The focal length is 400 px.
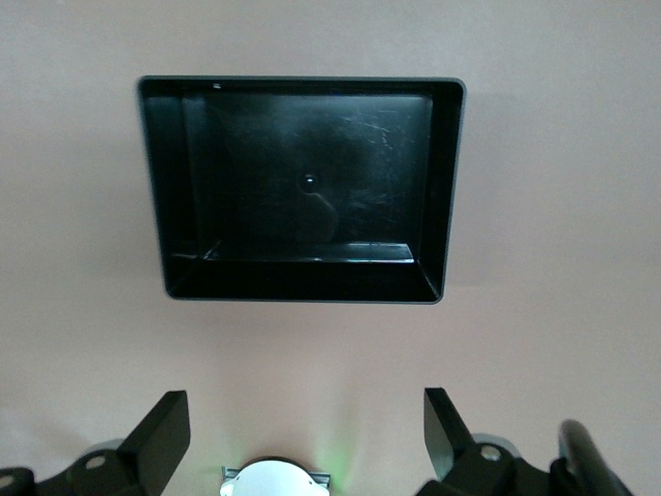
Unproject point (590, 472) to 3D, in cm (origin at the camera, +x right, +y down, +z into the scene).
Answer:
(6.0, 5.2, 9.3)

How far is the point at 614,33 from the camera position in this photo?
45.1 centimetres

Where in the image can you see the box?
[454, 186]

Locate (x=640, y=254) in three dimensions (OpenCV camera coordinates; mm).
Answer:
(419, 7, 539)

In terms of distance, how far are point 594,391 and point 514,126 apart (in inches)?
17.08

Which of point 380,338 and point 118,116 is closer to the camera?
point 118,116

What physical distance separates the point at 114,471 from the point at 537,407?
68.1 cm

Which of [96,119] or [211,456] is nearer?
[96,119]

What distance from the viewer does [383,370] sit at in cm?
61.5

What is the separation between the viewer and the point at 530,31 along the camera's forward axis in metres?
0.452

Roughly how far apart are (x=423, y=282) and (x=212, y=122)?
33.3 centimetres

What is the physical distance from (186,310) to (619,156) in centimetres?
61.9

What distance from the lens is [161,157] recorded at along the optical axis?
437 mm

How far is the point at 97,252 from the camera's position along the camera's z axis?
0.563 m

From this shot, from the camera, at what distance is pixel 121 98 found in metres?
0.491

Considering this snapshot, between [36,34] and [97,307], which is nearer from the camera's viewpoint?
[36,34]

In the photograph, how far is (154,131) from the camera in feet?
1.377

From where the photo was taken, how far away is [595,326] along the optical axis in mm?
578
